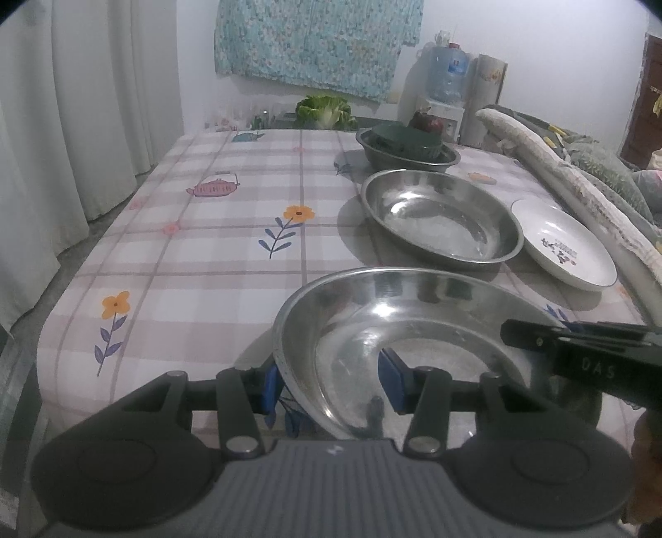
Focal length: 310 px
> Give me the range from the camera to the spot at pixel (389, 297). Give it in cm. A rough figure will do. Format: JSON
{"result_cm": 21}
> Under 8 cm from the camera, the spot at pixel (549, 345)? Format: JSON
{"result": false}
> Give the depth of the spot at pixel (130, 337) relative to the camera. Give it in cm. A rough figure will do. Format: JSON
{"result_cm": 21}
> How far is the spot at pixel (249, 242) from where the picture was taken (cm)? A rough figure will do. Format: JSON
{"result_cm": 31}
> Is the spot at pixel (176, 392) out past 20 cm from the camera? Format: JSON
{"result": false}
